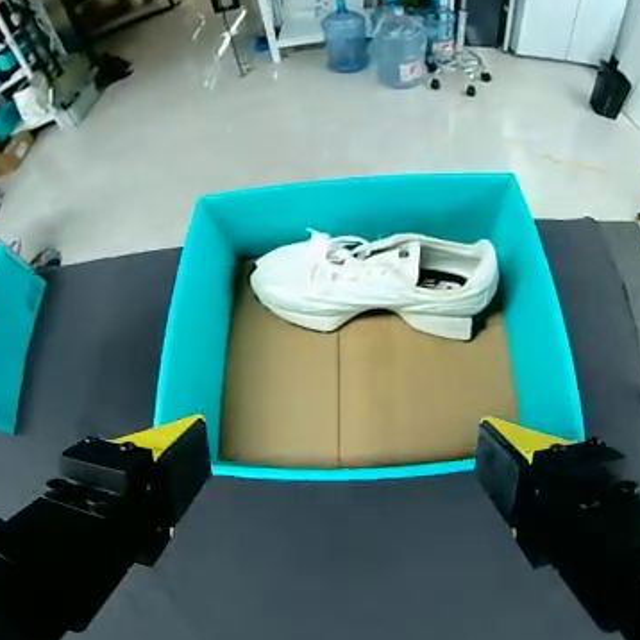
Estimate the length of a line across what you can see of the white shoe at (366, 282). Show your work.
Real size: about 27.7 cm
Opposite edges: (253, 276), (495, 290)
Size in pixels = sqrt((495 - 253)^2 + (290 - 276)^2) = 242 px
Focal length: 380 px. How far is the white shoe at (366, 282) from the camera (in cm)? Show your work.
Depth = focal length * real size / size in pixels = 380 * 27.7 / 242 = 43.5 cm
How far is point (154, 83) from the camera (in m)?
2.413
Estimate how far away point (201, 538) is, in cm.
35.1
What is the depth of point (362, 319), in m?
0.464
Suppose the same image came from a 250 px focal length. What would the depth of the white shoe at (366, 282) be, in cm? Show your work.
Depth = focal length * real size / size in pixels = 250 * 27.7 / 242 = 28.6 cm
